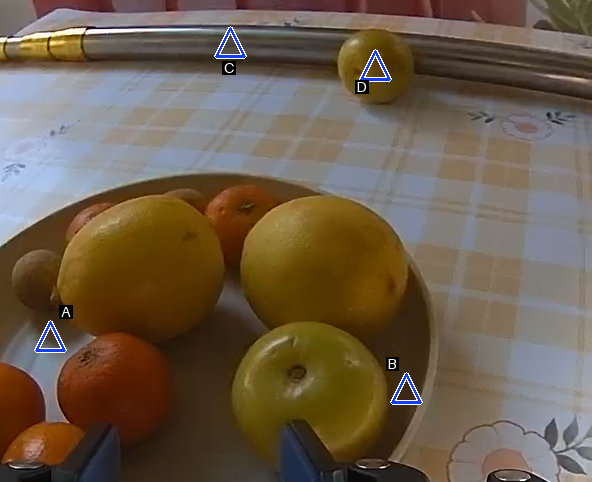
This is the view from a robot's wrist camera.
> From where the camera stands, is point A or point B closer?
Point B
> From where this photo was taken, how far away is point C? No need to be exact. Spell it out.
Four hundred fifty-seven millimetres
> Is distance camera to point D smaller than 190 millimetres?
Nope
